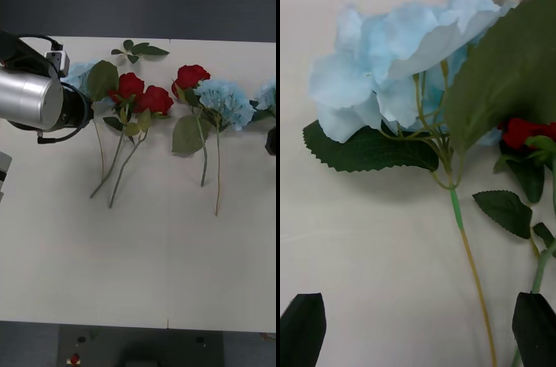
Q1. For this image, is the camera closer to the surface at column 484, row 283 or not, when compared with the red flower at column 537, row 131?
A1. no

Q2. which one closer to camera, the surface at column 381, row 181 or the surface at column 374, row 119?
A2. surface at column 374, row 119

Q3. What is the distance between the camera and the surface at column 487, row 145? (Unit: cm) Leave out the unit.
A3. 21.8

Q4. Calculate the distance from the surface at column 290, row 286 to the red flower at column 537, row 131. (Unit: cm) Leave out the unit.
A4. 21.7

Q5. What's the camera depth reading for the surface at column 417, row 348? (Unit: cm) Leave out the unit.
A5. 20.1

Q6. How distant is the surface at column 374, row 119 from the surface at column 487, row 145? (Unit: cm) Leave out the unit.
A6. 10.4

